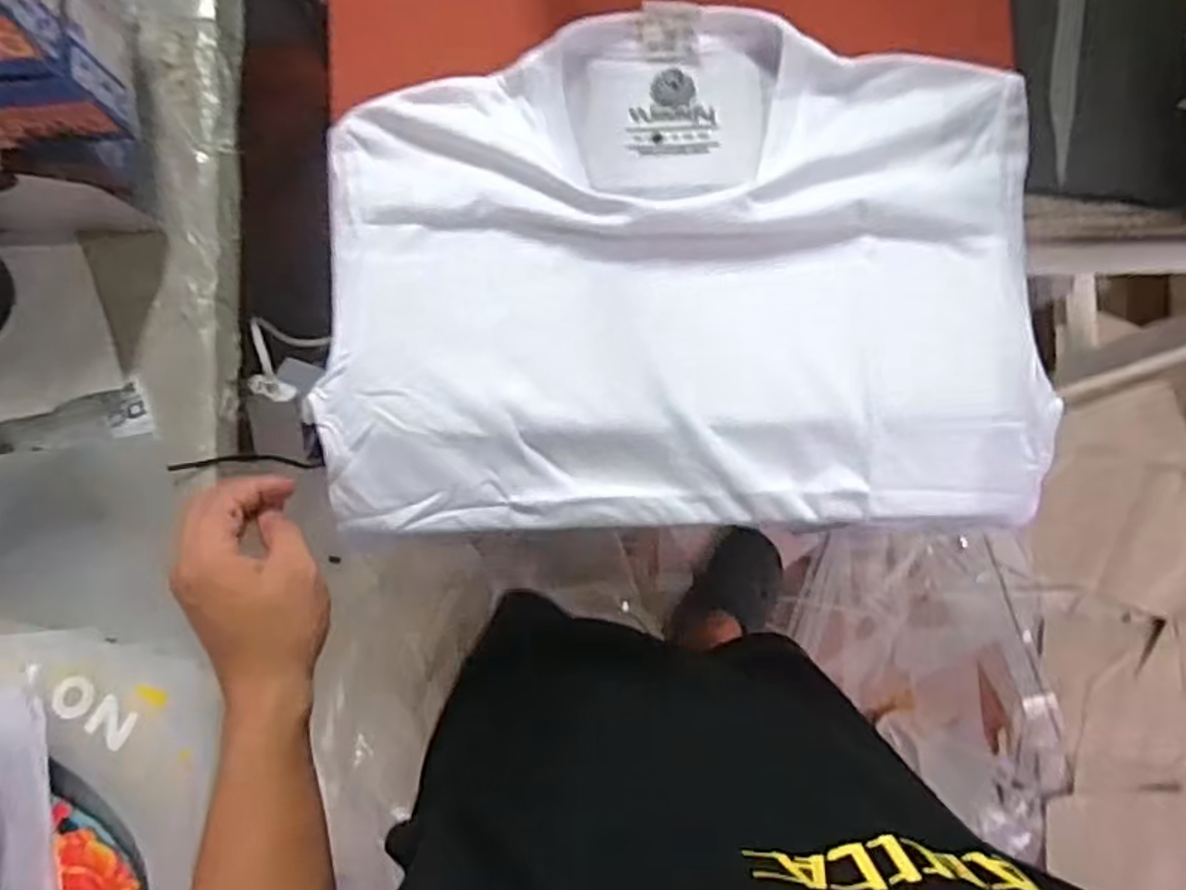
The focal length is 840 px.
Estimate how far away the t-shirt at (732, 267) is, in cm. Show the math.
Endpoints: (312, 390), (1057, 395)
Real size ~ 43.0 cm
Size in the image = sqrt((1057 - 312)**2 + (395 - 390)**2) = 745 px
Distance from the camera = focal length * real size / size in the image = 840 * 43.0 / 745 = 48.5 cm
